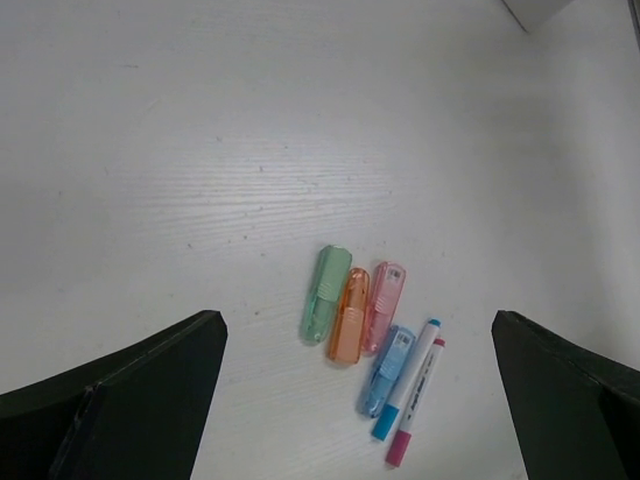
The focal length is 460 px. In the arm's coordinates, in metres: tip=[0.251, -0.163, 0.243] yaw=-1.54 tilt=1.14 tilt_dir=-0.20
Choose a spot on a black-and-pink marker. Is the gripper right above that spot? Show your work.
Black-and-pink marker: at (396, 453)
Where the gripper would land: (233, 344)
Offset right in the image ≈ 0.145 m
Offset up in the image ≈ -0.094 m
Image right, in the arm's axes = (cos(yaw), sin(yaw)) = (cos(-1.54), sin(-1.54)) = (0.031, -1.000)
Image up, in the arm's axes = (-sin(yaw), cos(yaw)) = (1.000, 0.031)
Move = offset right · image right + offset up · image up = 0.145 · (0.031, -1.000) + (-0.094) · (1.000, 0.031) = (-0.090, -0.148) m
Goal = tip + move = (0.251, -0.163) + (-0.090, -0.148) = (0.161, -0.311) m
Length of the move = √((-0.090)² + (-0.148)²) = 0.173 m
Lined up (within 0.02 m)? 0.173 ≥ 0.02, so no
